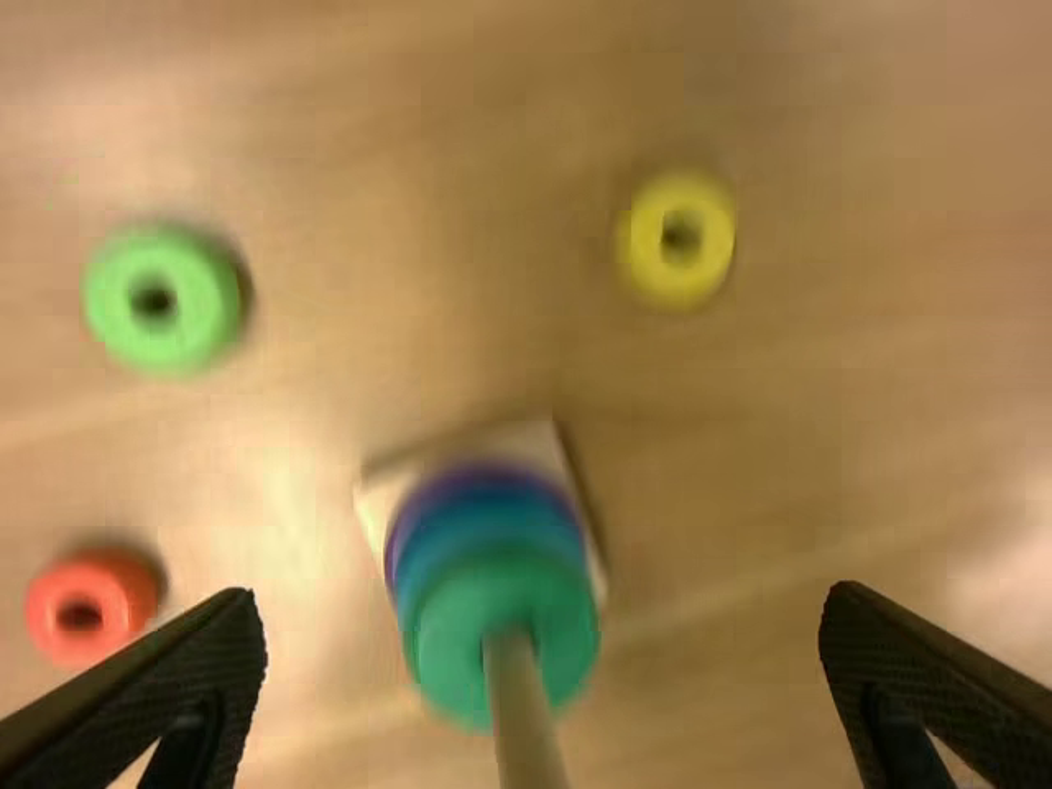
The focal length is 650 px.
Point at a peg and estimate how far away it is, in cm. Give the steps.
Position in the image: (523, 715)
Opposite edges: (493, 720), (547, 706)
Size in pixels = sqrt((547 - 493)^2 + (720 - 706)^2) = 56 px
Real size: about 1.3 cm
Depth = focal length * real size / size in pixels = 650 * 1.3 / 56 = 15.1 cm
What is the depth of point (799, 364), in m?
0.291
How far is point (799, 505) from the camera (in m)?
0.301
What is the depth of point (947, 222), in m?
0.291
